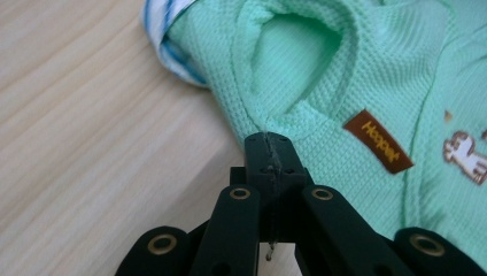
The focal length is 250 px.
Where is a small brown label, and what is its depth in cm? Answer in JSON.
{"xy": [364, 127], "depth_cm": 11.2}
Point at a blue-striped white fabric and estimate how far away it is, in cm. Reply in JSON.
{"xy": [161, 17], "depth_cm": 12.3}
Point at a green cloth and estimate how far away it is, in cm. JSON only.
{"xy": [301, 62], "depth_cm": 13.2}
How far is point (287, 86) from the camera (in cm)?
12.8
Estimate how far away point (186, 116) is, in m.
0.120
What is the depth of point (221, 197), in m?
0.070
